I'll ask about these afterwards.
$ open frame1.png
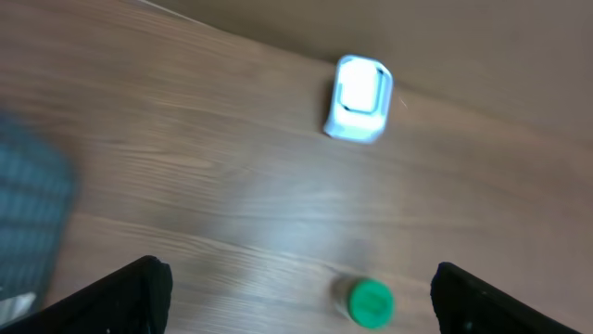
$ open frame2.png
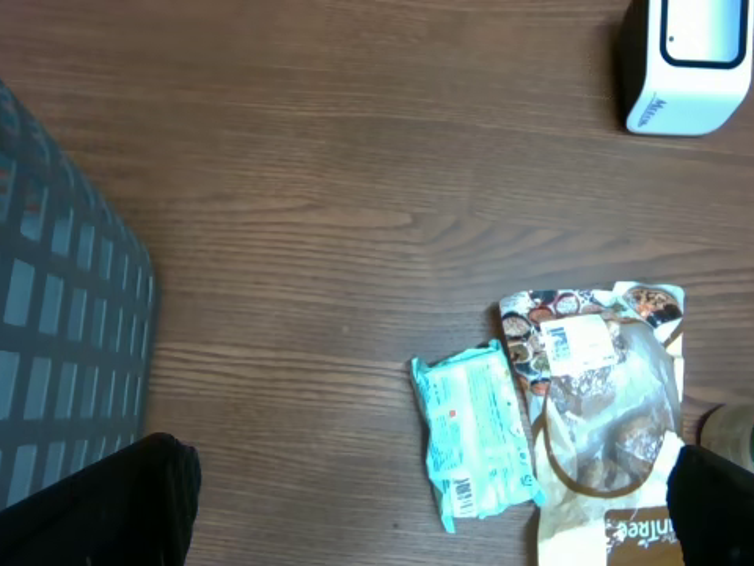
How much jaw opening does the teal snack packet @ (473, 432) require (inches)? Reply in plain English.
Maybe 2.7 inches.

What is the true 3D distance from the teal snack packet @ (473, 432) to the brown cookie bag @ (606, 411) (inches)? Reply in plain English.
About 3.9 inches apart.

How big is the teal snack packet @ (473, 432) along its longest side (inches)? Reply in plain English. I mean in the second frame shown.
Best guess, 4.5 inches.

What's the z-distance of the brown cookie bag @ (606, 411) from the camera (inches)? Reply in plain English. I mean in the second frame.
14.5 inches.

